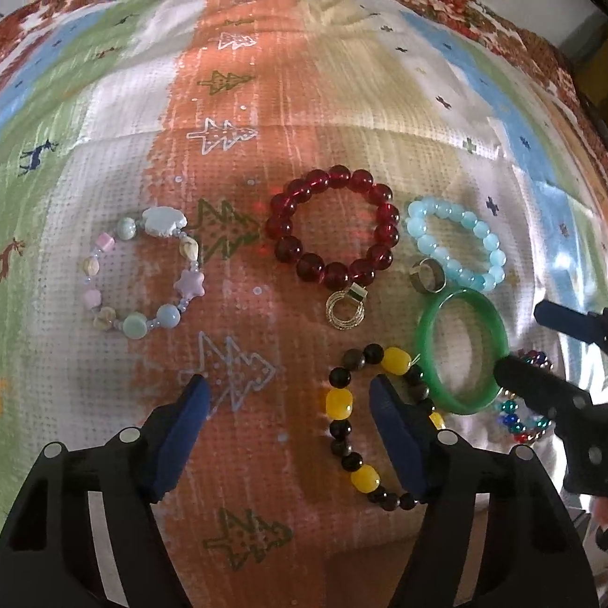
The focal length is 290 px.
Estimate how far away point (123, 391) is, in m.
0.108
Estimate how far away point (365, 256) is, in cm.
13.9
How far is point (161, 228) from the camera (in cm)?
12.3
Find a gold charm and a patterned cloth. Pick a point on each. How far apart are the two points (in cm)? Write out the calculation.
Gold charm: pixel (353, 292), depth ≈ 13.4 cm
Patterned cloth: pixel (83, 115), depth ≈ 13.3 cm
Difference in the image plane ≈ 22.7 cm
Depth difference = 13.4 - 13.3 = 0.1 cm
Total distance = sqrt(difference in the image plane^2 + depth difference^2) = sqrt(22.7^2 + 0.1^2) = 22.7 cm
